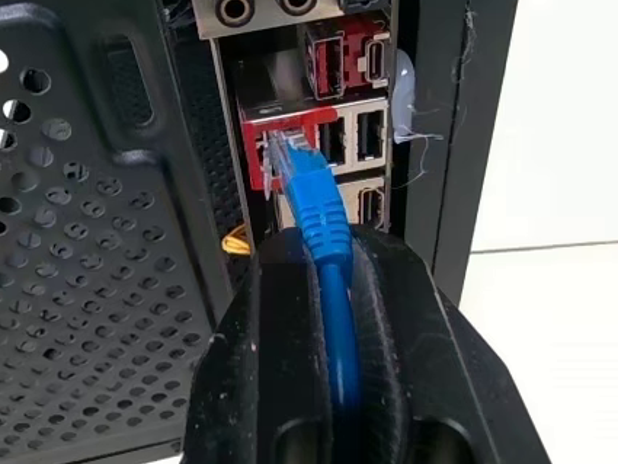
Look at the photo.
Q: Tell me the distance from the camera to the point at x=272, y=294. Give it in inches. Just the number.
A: 3
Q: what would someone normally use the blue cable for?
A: it's normally used to connect a computer to a wired network.
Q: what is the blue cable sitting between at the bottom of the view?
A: it's between the two black fingers of the gripper.
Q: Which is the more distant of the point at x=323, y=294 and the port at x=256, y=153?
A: port at x=256, y=153
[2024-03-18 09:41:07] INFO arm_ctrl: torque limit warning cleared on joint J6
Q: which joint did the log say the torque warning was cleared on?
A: the warning was cleared on joint J6.
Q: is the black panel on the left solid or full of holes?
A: full of holes
